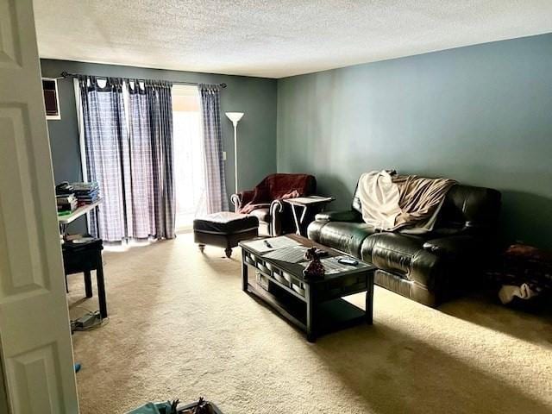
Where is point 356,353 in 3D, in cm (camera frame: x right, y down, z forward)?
(55, 99, 264)

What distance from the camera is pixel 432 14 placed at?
277 centimetres

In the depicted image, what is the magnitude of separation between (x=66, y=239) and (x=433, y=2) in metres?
3.27

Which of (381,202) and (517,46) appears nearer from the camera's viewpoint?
(517,46)

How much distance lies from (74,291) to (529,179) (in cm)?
441

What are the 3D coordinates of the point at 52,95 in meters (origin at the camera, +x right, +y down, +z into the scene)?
(-2.64, -1.32, 4.58)

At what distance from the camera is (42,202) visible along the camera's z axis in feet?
4.66

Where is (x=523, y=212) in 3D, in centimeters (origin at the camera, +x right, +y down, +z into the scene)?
(234, 5, 367)

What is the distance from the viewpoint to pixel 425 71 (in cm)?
435

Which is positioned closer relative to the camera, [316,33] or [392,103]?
[316,33]

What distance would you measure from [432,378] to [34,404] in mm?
2100

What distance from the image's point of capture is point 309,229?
4.62 m

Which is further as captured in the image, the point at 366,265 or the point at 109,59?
the point at 109,59

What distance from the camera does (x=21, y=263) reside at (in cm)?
140

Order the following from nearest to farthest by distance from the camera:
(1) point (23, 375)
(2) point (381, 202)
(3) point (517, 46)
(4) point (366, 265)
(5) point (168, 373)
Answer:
(1) point (23, 375) → (5) point (168, 373) → (4) point (366, 265) → (3) point (517, 46) → (2) point (381, 202)

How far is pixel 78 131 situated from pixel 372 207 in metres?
3.75

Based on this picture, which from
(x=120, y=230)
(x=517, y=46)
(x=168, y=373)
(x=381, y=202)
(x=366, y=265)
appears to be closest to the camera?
(x=168, y=373)

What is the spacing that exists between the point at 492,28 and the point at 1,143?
3498mm

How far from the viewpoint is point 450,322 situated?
10.1 ft

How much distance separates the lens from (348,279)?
2.90 meters

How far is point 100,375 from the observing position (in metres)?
2.42

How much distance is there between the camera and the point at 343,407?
2119 mm

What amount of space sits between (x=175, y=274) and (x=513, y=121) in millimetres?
3685
